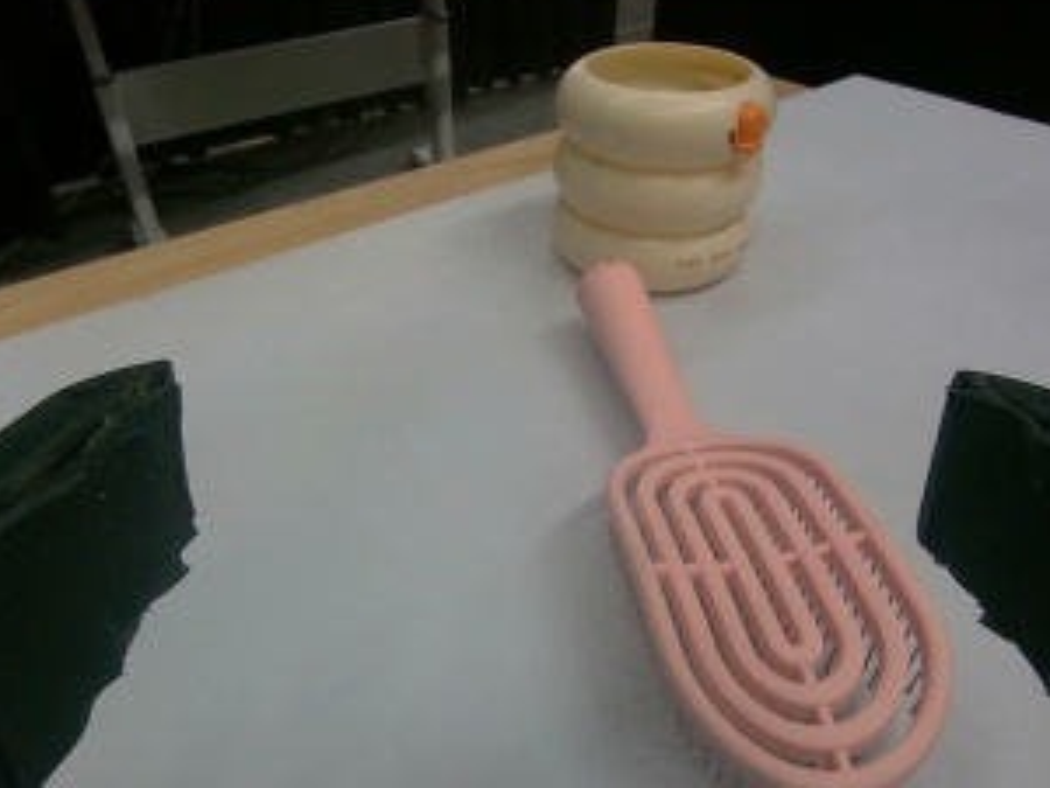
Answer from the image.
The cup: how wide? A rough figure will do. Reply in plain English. 4 inches
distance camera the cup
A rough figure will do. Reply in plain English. Estimated at 13 inches.
